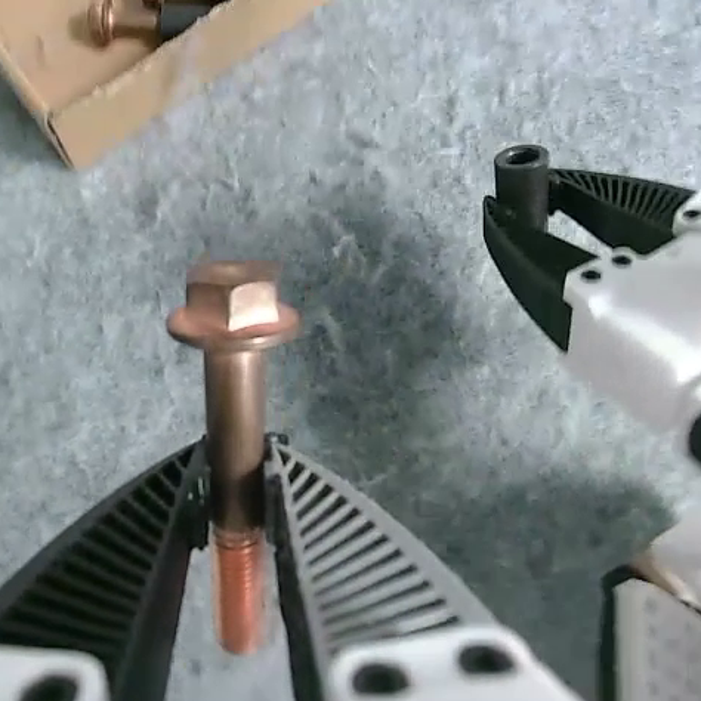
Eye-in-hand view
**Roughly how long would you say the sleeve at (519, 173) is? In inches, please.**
Estimated 1.1 in.

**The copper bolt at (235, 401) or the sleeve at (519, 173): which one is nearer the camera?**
The copper bolt, it seems.

